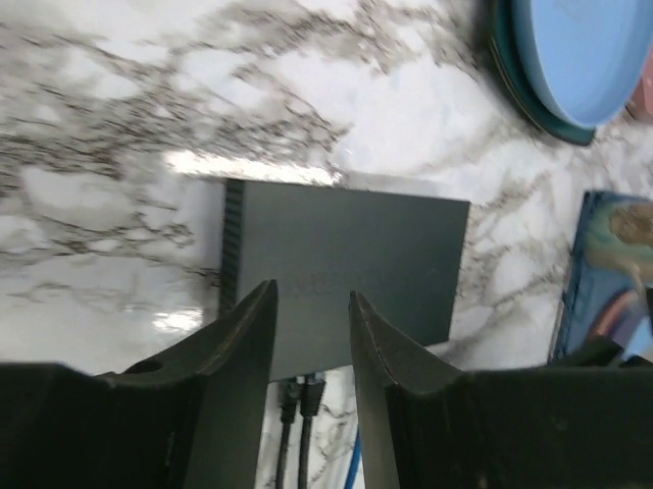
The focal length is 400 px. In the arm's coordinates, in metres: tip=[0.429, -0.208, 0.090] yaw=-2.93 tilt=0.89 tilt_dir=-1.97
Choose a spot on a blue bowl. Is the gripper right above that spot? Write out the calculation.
Blue bowl: at (584, 48)
Where the gripper would land: (260, 275)
Gap right in the image ≈ 0.297 m
Gap up in the image ≈ 0.149 m
Image right, in the arm's axes = (cos(yaw), sin(yaw)) = (cos(-2.93), sin(-2.93)) = (-0.978, -0.210)
Image up, in the arm's axes = (-sin(yaw), cos(yaw)) = (0.210, -0.978)
Move = gap right × image right + gap up × image up = 0.297 × (-0.978, -0.210) + 0.149 × (0.210, -0.978) = (-0.259, -0.208) m
New position = tip + move = (0.429, -0.208) + (-0.259, -0.208) = (0.170, -0.416) m
Length of the move = √((-0.259)² + (-0.208)²) = 0.332 m
Lined up (within 0.02 m)? 0.332 ≥ 0.02, so no
